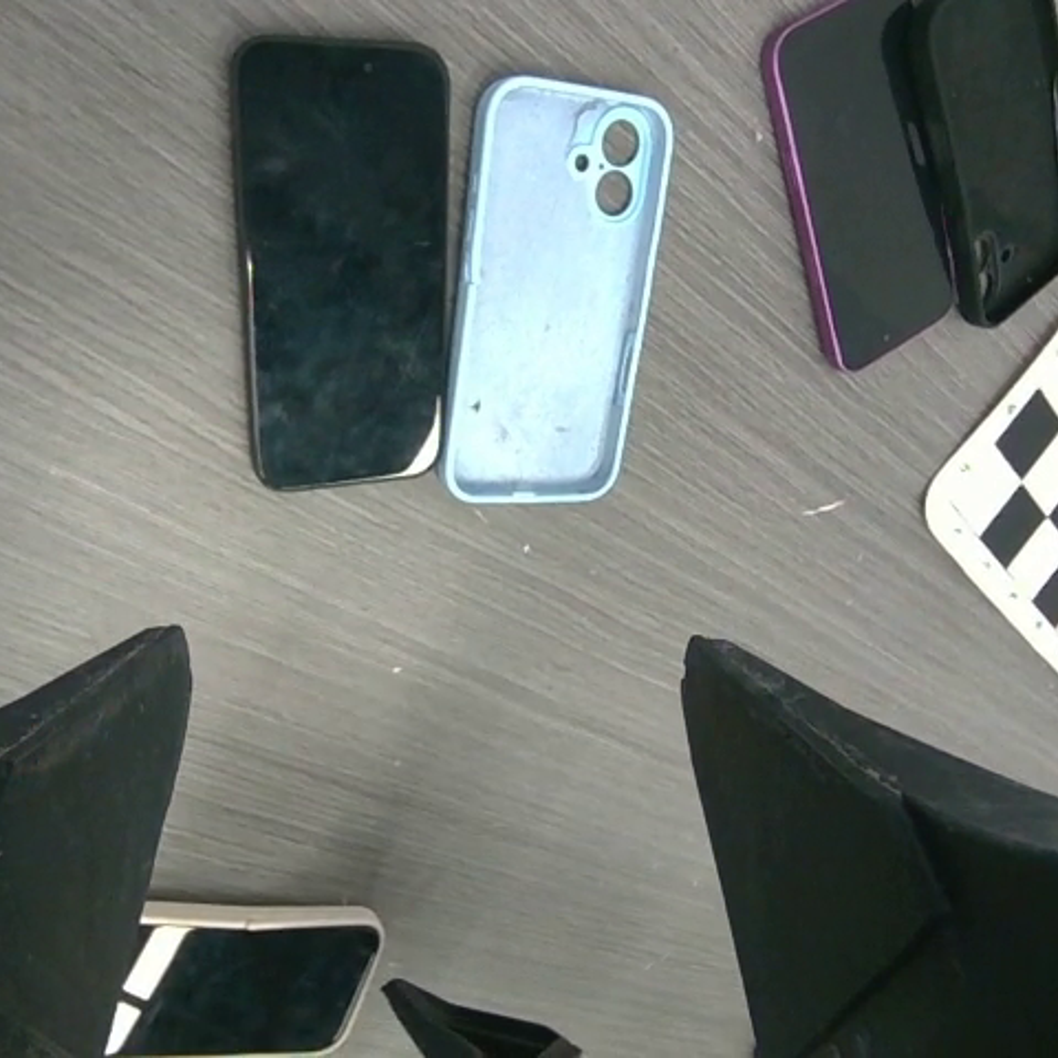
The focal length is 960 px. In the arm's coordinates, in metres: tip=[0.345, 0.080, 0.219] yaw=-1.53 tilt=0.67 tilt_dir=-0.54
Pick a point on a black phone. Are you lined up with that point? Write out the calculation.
Black phone: pixel (836, 60)
Where the gripper would land if lowered vertically: (203, 409)
Offset right in the picture ≈ 0.250 m
Offset up in the picture ≈ 0.122 m
Picture right, in the arm's axes = (cos(yaw), sin(yaw)) = (cos(-1.53), sin(-1.53)) = (0.041, -0.999)
Picture up, in the arm's axes = (-sin(yaw), cos(yaw)) = (0.999, 0.041)
Move = offset right × picture right + offset up × picture up = 0.250 × (0.041, -0.999) + 0.122 × (0.999, 0.041) = (0.132, -0.245) m
New position = tip + move = (0.345, 0.080) + (0.132, -0.245) = (0.477, -0.165) m
Distance to move = √(0.132² + (-0.245)²) = 0.278 m
Lined up (within 0.02 m)? 0.278 ≥ 0.02, so no
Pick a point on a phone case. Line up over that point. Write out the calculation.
Phone case: pixel (556, 258)
Where the gripper would land if lowered vertically: (203, 409)
Offset right in the picture ≈ 0.131 m
Offset up in the picture ≈ 0.048 m
Picture right, in the arm's axes = (cos(yaw), sin(yaw)) = (cos(-1.53), sin(-1.53)) = (0.041, -0.999)
Picture up, in the arm's axes = (-sin(yaw), cos(yaw)) = (0.999, 0.041)
Move = offset right × picture right + offset up × picture up = 0.131 × (0.041, -0.999) + 0.048 × (0.999, 0.041) = (0.053, -0.129) m
New position = tip + move = (0.345, 0.080) + (0.053, -0.129) = (0.398, -0.049) m
Distance to move = √(0.053² + (-0.129)²) = 0.139 m
Lined up to begin with (within 0.02 m)? 0.139 ≥ 0.02, so no
